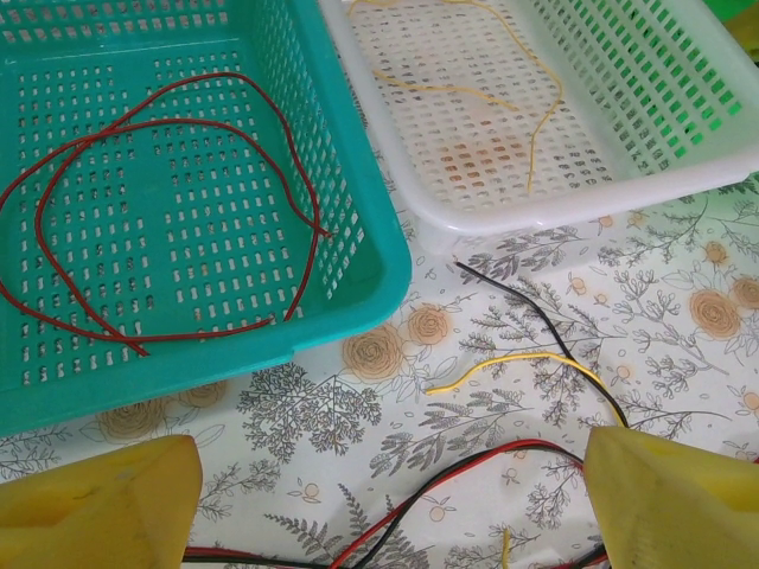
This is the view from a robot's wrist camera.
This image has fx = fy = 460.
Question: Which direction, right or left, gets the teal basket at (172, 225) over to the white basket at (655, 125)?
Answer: right

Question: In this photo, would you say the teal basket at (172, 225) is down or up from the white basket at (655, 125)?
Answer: down

